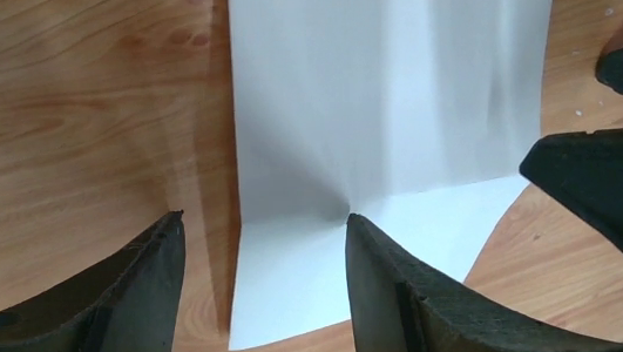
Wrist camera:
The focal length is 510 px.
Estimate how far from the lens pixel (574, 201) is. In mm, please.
About 144 mm
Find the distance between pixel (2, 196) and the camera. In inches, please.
About 4.9 in
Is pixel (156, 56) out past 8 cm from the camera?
Yep
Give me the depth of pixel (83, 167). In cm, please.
About 13.0 cm
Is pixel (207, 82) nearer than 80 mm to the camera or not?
Nope
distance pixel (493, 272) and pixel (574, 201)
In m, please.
About 0.111 m
